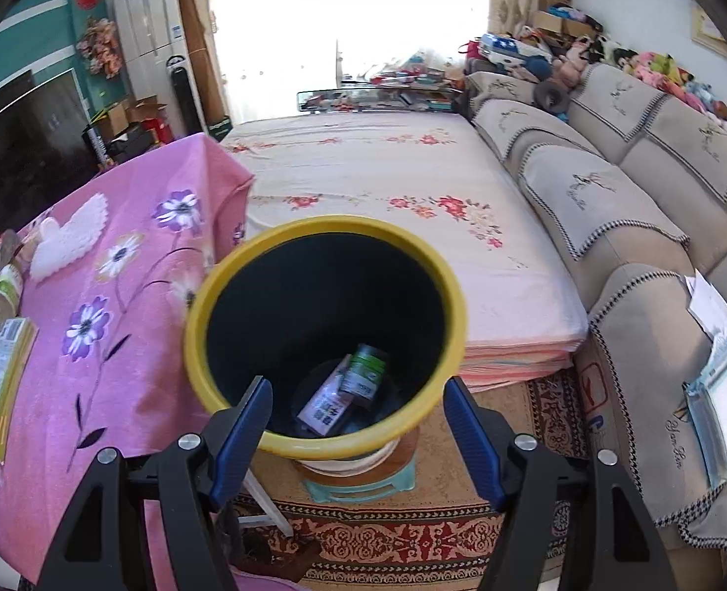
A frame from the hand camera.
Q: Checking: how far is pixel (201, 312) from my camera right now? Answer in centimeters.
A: Along the camera's viewing axis, pixel (201, 312) is 24.1 cm out.
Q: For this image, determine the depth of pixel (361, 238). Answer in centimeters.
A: Relative to the camera, pixel (361, 238) sits at a depth of 30.8 cm.
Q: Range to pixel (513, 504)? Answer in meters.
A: The z-distance from the camera to pixel (513, 504) is 0.052 m.
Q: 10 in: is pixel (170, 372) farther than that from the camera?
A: no
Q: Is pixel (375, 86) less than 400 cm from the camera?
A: yes
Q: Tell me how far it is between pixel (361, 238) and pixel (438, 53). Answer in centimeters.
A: The 3D distance between pixel (361, 238) and pixel (438, 53) comes to 265.1 cm.
